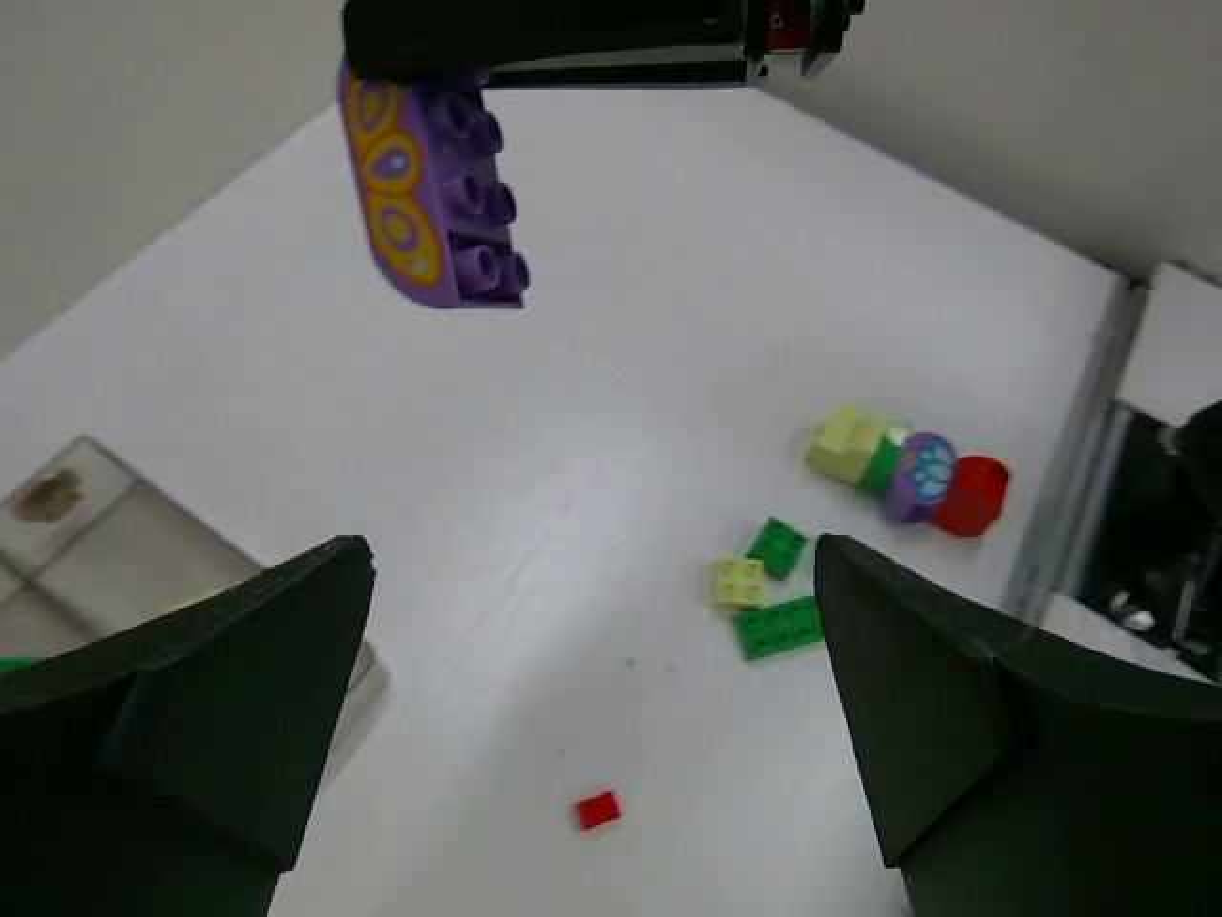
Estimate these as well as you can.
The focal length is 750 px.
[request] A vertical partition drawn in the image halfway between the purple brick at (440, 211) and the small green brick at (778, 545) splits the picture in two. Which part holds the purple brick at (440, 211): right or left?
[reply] left
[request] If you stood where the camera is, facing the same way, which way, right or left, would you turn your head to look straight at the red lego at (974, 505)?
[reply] right
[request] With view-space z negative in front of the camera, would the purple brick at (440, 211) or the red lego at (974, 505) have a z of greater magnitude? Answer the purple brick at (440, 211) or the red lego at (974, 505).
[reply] the red lego
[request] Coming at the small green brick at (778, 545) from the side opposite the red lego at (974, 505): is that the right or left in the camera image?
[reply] left
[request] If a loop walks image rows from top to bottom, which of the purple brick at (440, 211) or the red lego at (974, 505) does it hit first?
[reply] the purple brick
